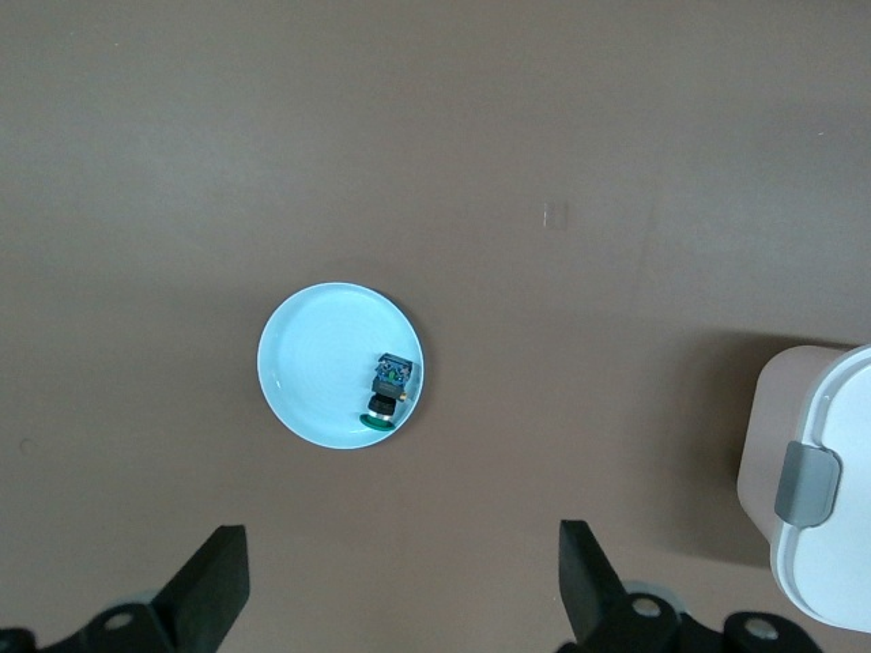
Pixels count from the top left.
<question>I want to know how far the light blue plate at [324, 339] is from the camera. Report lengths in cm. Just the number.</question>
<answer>58.8</answer>
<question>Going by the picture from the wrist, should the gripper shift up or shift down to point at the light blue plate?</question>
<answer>up</answer>
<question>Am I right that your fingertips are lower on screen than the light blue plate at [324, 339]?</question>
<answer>yes</answer>
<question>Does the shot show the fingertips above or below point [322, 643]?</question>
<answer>above</answer>
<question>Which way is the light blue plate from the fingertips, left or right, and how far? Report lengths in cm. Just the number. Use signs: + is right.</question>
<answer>-11.9</answer>
